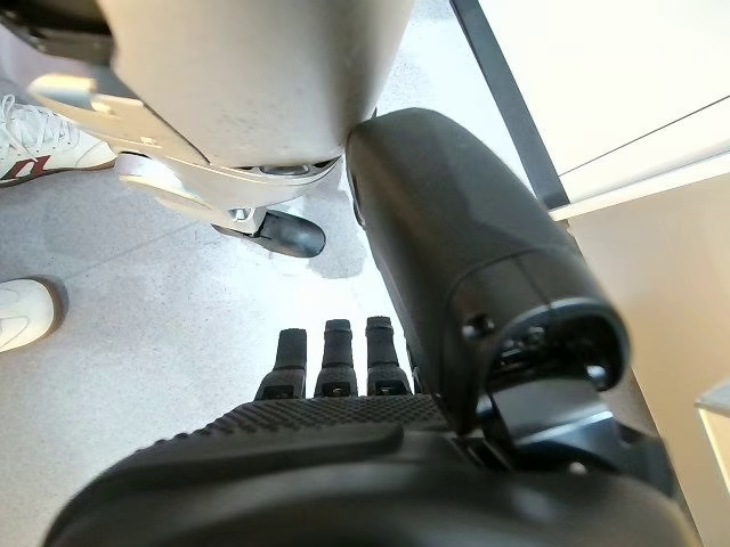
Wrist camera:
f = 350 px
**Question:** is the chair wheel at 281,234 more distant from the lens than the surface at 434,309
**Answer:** Yes

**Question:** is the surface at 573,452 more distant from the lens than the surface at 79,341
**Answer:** No

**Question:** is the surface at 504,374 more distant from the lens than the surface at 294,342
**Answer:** No

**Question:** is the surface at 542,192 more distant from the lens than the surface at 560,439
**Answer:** Yes

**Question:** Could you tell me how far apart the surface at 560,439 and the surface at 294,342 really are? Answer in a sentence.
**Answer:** It comes to 0.090 meters.

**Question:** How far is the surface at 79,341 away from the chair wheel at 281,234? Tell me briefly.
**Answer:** Straight line: 0.453 meters.

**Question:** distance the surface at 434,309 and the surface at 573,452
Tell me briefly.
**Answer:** About 0.028 meters apart.

